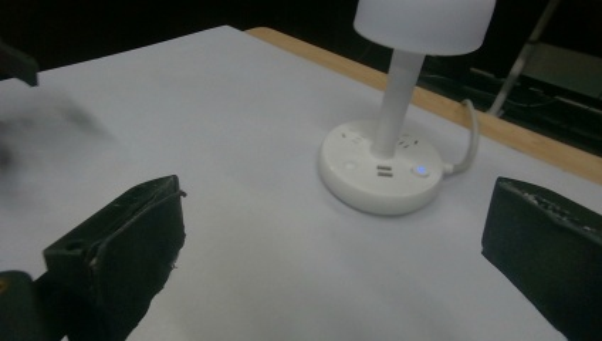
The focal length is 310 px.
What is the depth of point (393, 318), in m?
0.211
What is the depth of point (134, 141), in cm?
33.6
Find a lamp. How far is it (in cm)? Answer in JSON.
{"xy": [384, 168], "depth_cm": 28.1}
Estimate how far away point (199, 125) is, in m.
0.366
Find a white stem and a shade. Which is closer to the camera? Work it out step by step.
White stem: at (406, 61), depth: about 22.9 cm
Shade: at (420, 26), depth: about 18.6 cm
Comparison: 18.6 < 22.9
Closer: shade
